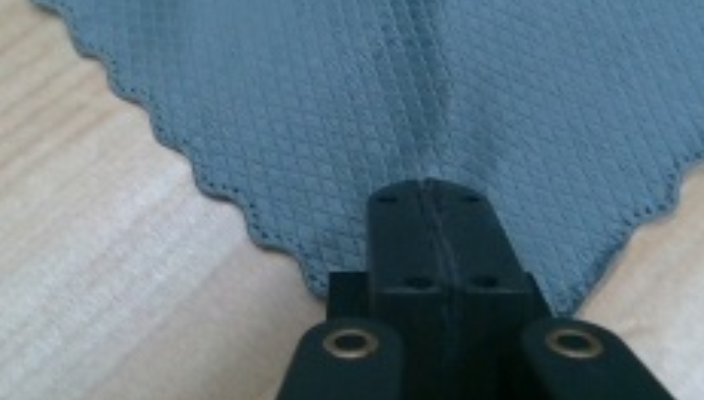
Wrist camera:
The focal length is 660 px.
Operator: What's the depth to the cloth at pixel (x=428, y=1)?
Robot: 131 millimeters.
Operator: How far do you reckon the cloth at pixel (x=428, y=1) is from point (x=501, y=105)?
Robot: 26 millimeters.
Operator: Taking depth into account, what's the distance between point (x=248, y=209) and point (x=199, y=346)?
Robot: 25 millimeters.
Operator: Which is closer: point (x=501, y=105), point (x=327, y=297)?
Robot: Point (x=327, y=297).
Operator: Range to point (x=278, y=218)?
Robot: 117 millimeters.
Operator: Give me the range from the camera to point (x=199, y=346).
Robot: 110 millimeters.
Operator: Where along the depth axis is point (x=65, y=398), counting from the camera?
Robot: 108 millimeters.
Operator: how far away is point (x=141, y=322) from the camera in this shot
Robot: 112 millimeters.
